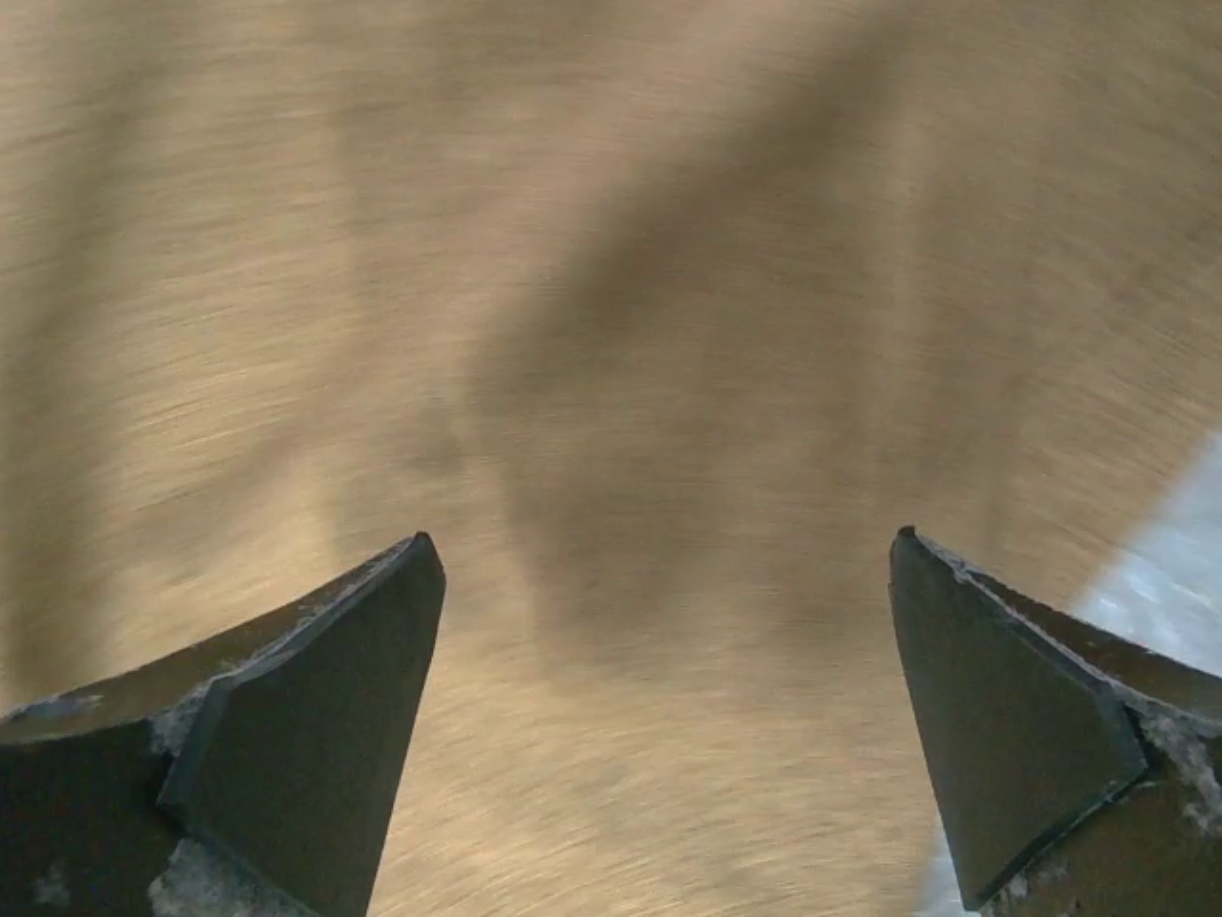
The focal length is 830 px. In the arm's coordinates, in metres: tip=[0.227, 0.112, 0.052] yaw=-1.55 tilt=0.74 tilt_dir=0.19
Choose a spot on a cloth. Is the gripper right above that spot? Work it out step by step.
Cloth: at (655, 295)
Where the gripper would land: (692, 505)
Error right in the image ≈ -0.008 m
Error up in the image ≈ 0.048 m
Image right, in the arm's axes = (cos(yaw), sin(yaw)) = (cos(-1.55), sin(-1.55)) = (0.021, -1.000)
Image up, in the arm's axes = (-sin(yaw), cos(yaw)) = (1.000, 0.021)
Move = error right · image right + error up · image up = -0.008 · (0.021, -1.000) + 0.048 · (1.000, 0.021) = (0.048, 0.009) m
Target = tip + move = (0.227, 0.112) + (0.048, 0.009) = (0.275, 0.121) m
Length of the move = √(0.048² + 0.009²) = 0.049 m
Lined up (within 0.02 m)? 0.049 ≥ 0.02, so no
